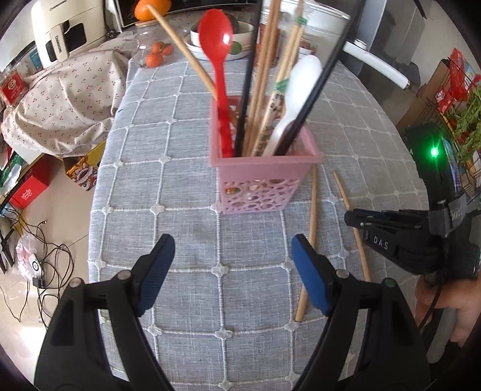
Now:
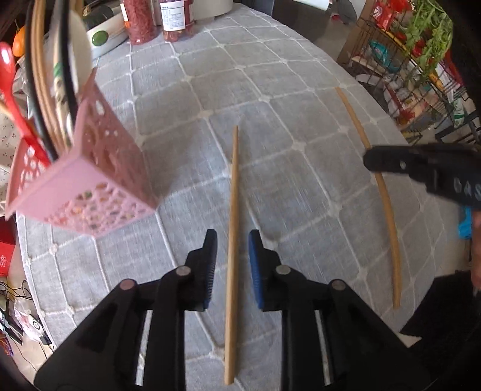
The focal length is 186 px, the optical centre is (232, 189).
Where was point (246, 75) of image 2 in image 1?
[345, 133]
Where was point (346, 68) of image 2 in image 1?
[404, 139]
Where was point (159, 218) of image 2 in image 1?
[282, 215]
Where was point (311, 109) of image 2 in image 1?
[380, 173]
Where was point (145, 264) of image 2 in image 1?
[263, 245]
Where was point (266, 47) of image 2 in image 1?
[357, 112]
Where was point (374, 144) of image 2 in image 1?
[413, 208]
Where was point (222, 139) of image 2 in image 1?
[328, 176]
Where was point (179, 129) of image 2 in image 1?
hidden
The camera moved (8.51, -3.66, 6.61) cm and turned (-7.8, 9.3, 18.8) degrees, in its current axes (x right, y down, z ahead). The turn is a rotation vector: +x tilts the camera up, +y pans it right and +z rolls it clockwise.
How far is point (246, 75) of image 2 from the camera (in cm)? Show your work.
Same point in image 1: (345, 133)
Lens distortion: too large to triangulate
Depth: about 20.3 cm
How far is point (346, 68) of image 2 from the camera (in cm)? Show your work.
Same point in image 1: (404, 139)
Lens distortion: too large to triangulate
Depth: about 39.4 cm
